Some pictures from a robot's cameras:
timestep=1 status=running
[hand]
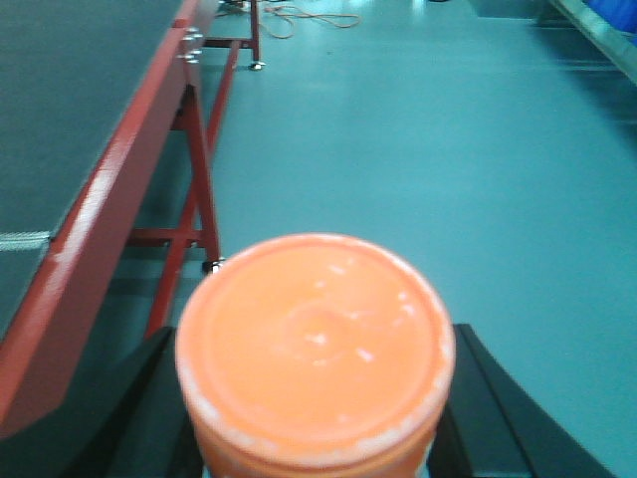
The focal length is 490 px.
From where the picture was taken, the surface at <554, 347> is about one hundred thirty-seven centimetres away.
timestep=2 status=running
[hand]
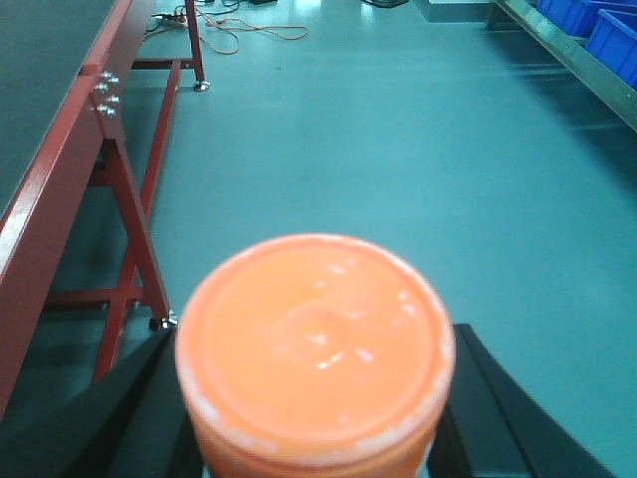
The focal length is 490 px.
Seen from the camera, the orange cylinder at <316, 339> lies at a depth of ten centimetres.
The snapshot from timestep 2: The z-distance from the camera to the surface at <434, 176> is one hundred eighty-seven centimetres.
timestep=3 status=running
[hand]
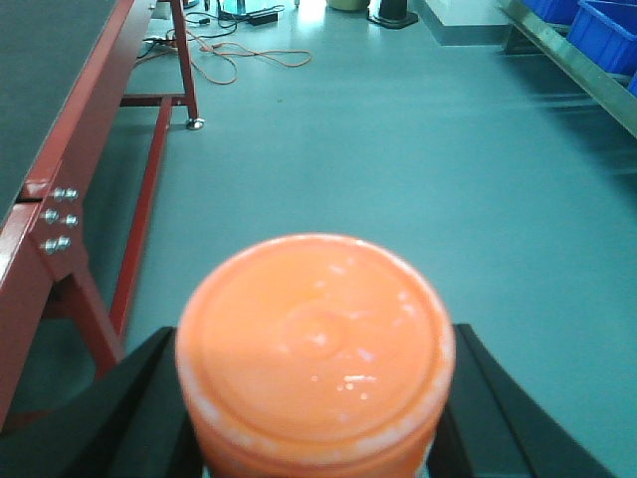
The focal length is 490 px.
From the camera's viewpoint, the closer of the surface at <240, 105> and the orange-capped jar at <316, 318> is the orange-capped jar at <316, 318>.
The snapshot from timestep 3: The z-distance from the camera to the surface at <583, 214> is one hundred seventy-five centimetres.
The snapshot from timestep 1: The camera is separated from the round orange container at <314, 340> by ten centimetres.
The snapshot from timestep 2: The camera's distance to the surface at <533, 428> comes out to nine centimetres.
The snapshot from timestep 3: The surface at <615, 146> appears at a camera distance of two hundred six centimetres.
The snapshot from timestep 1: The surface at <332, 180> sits one hundred eighty-four centimetres from the camera.
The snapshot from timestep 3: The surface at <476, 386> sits ten centimetres from the camera.
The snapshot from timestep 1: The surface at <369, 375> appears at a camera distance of nine centimetres.
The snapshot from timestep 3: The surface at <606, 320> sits one hundred forty-three centimetres from the camera.
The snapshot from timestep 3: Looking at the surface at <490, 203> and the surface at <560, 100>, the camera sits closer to the surface at <490, 203>.
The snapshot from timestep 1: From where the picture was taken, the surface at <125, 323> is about one hundred thirty-eight centimetres away.
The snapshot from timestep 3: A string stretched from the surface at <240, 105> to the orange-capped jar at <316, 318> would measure two hundred eighteen centimetres.
